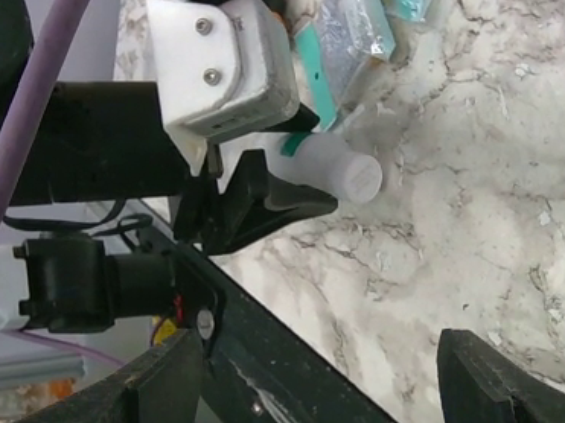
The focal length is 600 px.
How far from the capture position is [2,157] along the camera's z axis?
0.16 metres

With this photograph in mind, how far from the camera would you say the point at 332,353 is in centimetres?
40.8

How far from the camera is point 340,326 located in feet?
1.31

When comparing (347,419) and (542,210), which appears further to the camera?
(347,419)

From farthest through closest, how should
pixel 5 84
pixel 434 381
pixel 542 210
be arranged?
pixel 434 381
pixel 542 210
pixel 5 84

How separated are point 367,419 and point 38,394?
0.69 meters

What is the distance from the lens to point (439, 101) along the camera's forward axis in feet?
1.09

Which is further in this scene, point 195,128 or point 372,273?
point 372,273

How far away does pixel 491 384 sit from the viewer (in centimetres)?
9.8

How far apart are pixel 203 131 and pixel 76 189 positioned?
8.2cm

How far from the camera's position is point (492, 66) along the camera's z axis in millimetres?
302

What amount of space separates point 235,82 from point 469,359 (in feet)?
0.45

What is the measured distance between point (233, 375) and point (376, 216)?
8.67 inches

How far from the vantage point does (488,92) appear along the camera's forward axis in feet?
1.00

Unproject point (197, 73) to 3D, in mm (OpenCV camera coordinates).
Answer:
(-29, -48, 219)

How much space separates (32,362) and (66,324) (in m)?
0.36

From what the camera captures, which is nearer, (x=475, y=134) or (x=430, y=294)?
(x=475, y=134)

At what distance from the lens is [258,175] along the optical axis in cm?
26.7

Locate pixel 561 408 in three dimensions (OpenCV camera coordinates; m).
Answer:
(0.043, 0.030, 0.086)

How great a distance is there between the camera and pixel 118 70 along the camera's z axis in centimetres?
75.2

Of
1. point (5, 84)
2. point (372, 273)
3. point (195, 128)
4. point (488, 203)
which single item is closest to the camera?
point (5, 84)

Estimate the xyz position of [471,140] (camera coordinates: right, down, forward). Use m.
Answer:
(0.100, -0.037, 0.312)

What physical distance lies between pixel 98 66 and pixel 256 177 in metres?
0.59
